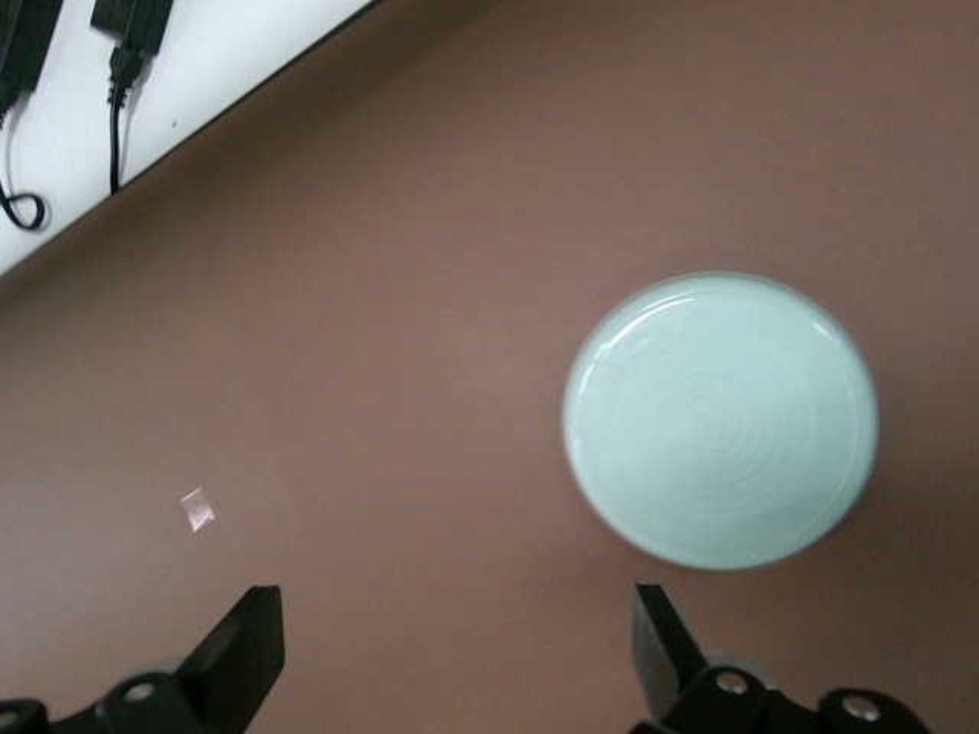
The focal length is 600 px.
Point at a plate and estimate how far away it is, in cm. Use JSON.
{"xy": [722, 401], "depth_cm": 33.7}
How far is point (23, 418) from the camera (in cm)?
55.0
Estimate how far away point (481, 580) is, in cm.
40.4
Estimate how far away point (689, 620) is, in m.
0.361
